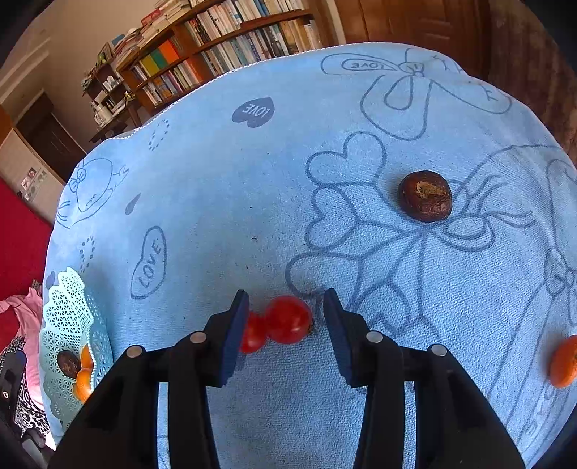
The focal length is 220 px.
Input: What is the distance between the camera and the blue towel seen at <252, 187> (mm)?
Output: 198 millimeters
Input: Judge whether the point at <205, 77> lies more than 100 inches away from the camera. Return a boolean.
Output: false
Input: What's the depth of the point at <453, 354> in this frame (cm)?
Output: 9.1 centimeters
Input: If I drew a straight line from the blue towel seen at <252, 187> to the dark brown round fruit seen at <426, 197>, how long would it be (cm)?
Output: 14.4 centimeters
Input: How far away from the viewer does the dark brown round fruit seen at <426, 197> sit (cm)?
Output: 12.5 centimeters
